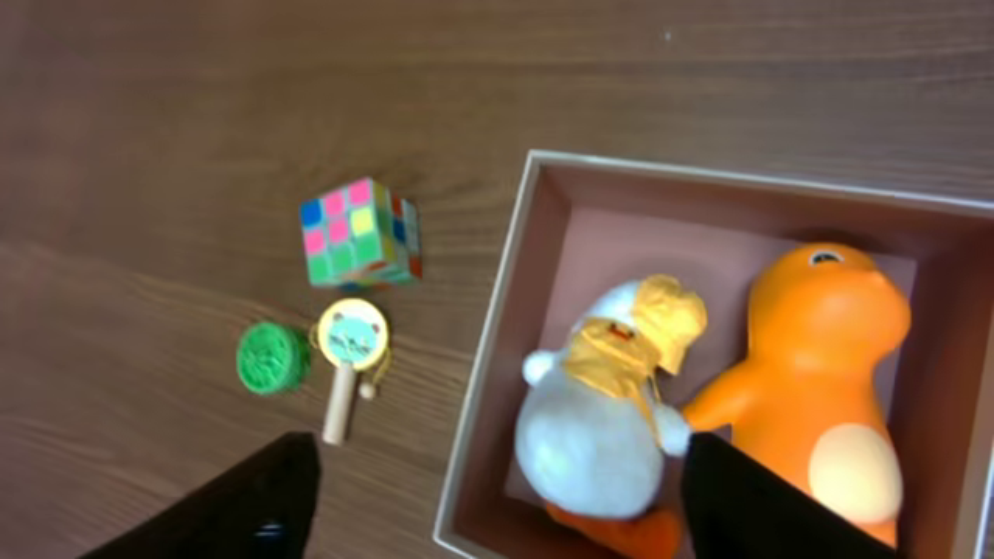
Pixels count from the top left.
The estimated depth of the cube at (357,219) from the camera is 12.6 inches.
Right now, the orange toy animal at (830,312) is 7.4 inches from the gripper tips.
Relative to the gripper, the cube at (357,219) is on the left.
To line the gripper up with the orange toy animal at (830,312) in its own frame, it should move 5.7 inches to the right and 1.2 inches down.
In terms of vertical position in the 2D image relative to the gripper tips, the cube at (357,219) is further up.
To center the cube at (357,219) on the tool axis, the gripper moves 3.4 inches to the left and 1.1 inches down.
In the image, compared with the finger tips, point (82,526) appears lower.
